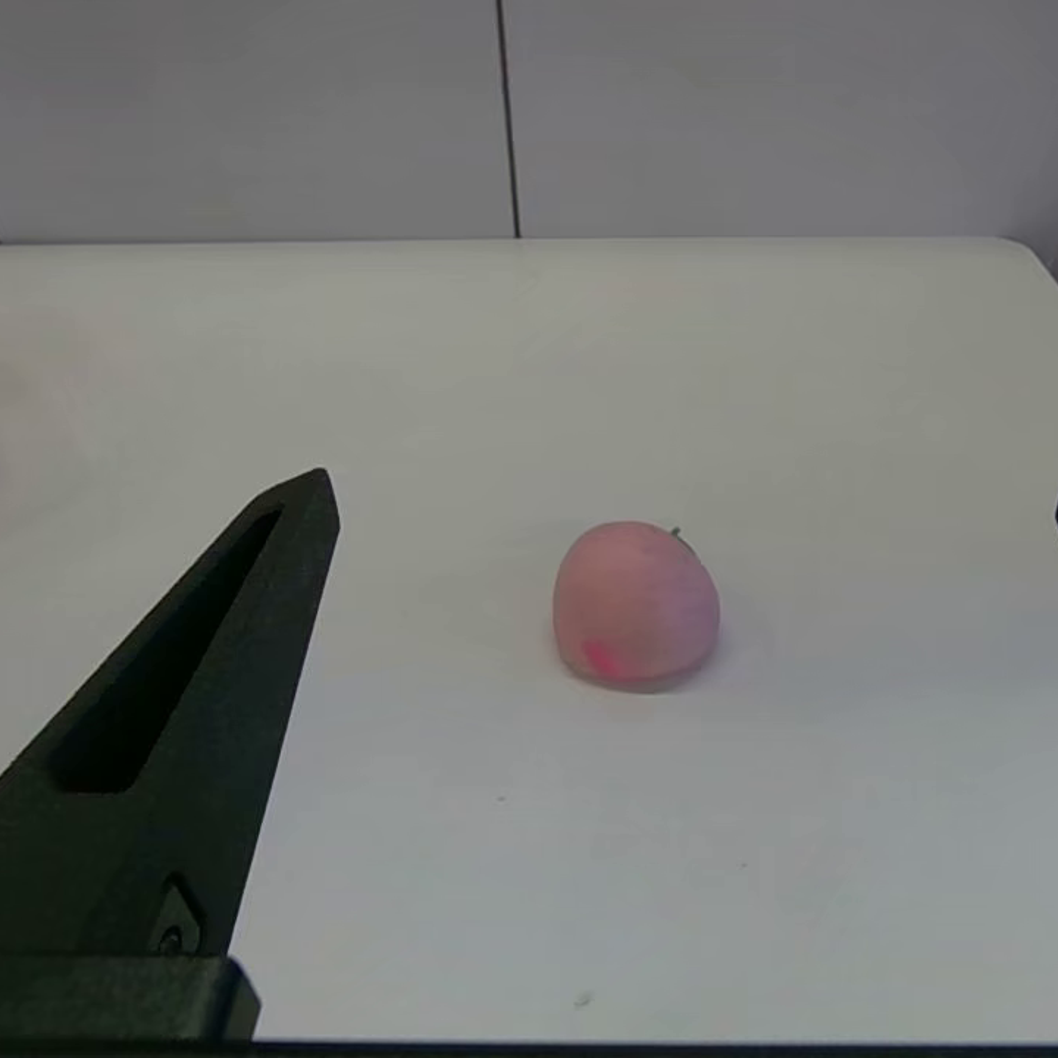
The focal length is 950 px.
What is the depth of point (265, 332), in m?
0.593
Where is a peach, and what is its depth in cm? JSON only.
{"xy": [635, 603], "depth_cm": 33.5}
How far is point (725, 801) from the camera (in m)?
0.314
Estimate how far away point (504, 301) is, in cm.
61.7
